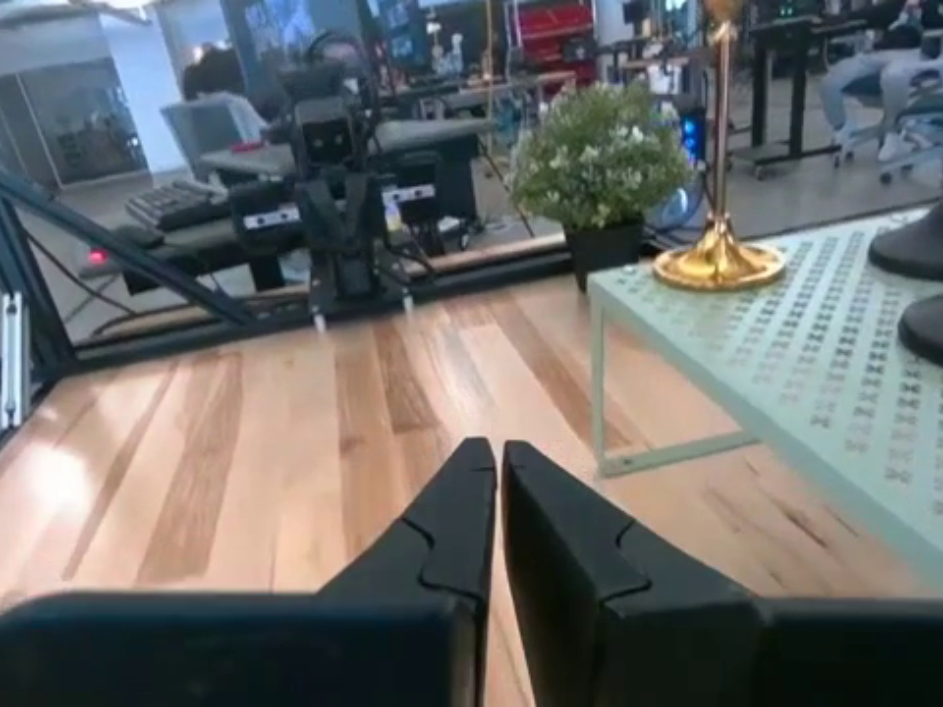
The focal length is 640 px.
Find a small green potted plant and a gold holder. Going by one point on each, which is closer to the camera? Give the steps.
Small green potted plant: at (600, 160), depth: about 59.3 cm
Gold holder: at (718, 266), depth: about 32.0 cm
Depths: 32.0 < 59.3
Answer: gold holder
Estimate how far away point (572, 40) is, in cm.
440.0
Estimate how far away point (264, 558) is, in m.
0.389
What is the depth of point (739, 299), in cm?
30.6
